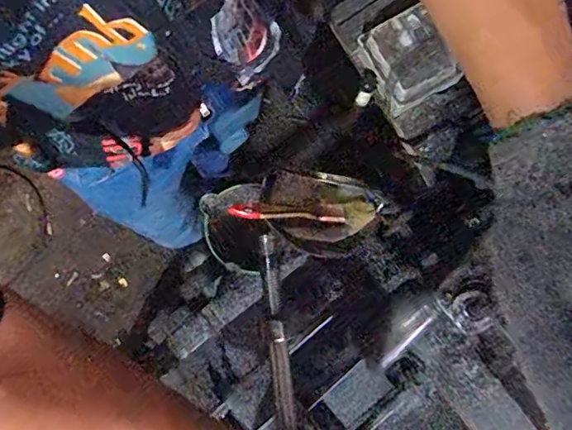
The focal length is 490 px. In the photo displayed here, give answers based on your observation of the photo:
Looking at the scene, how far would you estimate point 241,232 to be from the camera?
65.8 cm

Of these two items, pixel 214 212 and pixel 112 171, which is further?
pixel 214 212

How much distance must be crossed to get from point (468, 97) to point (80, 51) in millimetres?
579

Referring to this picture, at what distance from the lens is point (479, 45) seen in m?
0.257

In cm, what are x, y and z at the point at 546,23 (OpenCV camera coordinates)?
(12.1, -8.9, 22.9)

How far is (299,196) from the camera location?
644 millimetres

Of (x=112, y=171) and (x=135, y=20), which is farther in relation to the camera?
(x=112, y=171)

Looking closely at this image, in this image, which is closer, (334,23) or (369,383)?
(369,383)

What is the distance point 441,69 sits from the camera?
67.6cm

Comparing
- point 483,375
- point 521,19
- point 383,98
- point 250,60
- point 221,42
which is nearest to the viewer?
point 521,19

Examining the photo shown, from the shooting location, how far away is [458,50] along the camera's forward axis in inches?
10.76

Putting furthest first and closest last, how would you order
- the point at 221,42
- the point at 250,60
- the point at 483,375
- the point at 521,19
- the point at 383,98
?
the point at 383,98 → the point at 483,375 → the point at 250,60 → the point at 221,42 → the point at 521,19

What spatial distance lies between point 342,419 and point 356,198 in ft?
0.929

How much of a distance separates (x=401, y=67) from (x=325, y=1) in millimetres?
191

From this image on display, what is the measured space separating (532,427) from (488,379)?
8.3cm

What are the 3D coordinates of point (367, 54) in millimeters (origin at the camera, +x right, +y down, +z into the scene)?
(120, -236, 721)

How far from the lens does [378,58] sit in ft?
2.297

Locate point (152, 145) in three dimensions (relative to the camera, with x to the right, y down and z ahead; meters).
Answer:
(-0.137, -0.072, 0.503)

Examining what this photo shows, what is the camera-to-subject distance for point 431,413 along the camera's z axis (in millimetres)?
625

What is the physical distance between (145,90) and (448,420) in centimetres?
53.7

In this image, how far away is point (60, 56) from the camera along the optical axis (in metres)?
0.268

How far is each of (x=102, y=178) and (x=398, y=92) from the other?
16.25 inches

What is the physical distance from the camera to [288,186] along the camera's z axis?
25.41 inches
